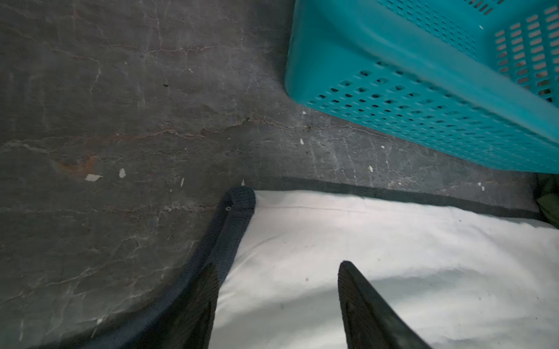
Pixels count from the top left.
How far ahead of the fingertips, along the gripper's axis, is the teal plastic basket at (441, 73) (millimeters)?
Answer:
It's 36 mm.
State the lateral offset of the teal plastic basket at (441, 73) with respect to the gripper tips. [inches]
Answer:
Probably 2.9 in right.
